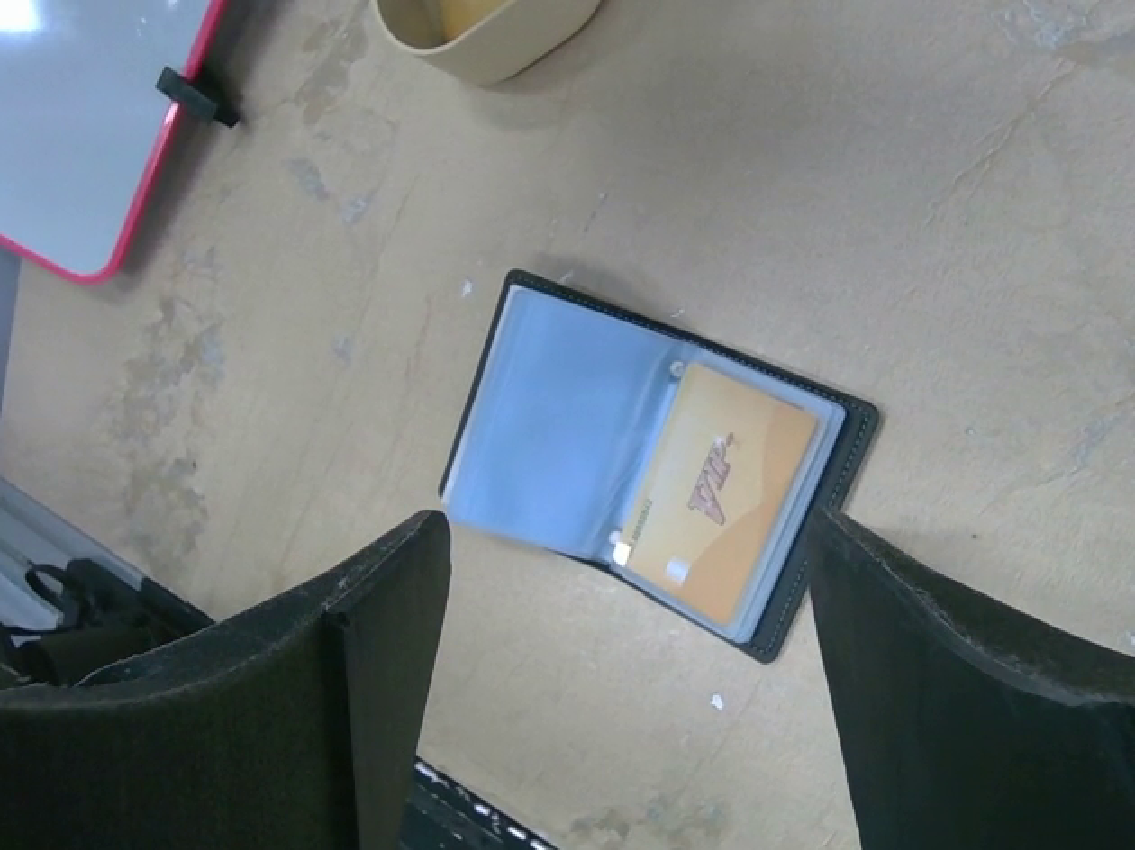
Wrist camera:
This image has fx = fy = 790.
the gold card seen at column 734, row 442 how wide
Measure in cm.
5.3 centimeters.
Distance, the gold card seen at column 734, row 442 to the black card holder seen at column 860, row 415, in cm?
4.6 centimeters.
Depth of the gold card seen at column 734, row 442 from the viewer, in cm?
28.8 centimeters.
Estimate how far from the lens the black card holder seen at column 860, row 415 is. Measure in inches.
10.8 inches.
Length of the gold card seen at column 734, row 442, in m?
0.085 meters.
